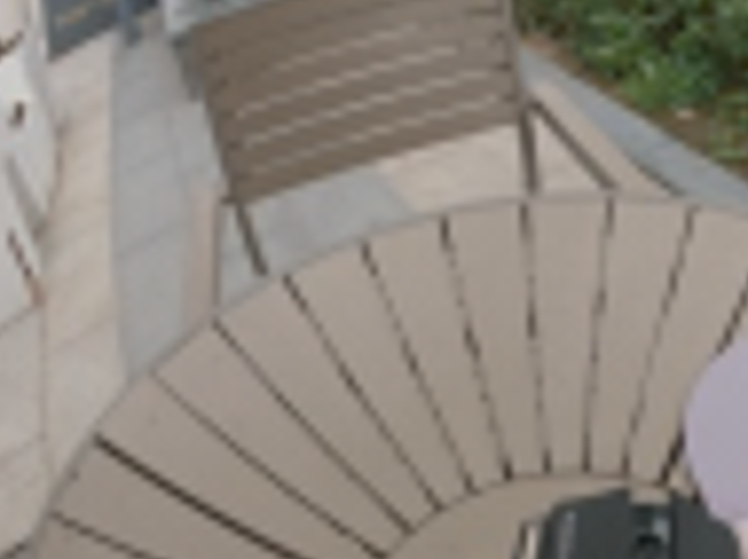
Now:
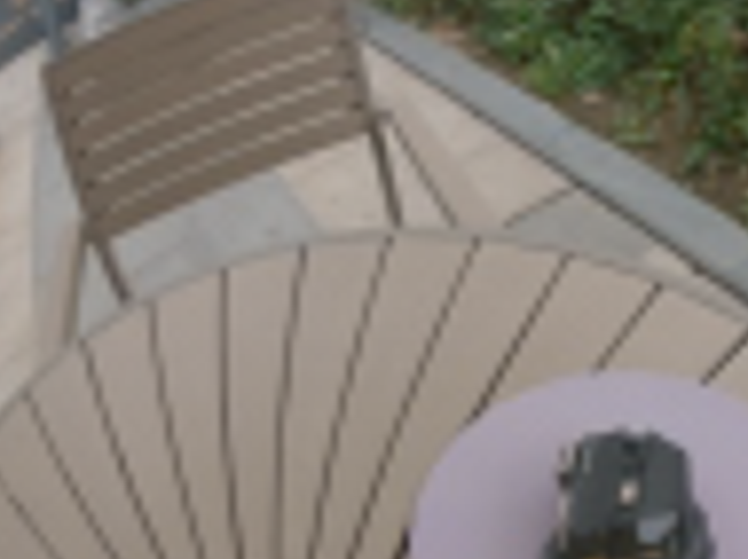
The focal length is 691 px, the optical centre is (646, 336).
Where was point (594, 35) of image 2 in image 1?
[688, 55]
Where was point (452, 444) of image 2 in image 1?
[709, 367]
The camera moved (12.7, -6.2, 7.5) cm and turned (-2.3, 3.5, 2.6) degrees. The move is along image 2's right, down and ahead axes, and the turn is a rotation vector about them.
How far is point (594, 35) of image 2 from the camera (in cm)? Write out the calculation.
In image 1: (688, 55)
Lens distortion: too large to triangulate
Estimated depth ≈ 208.3 cm
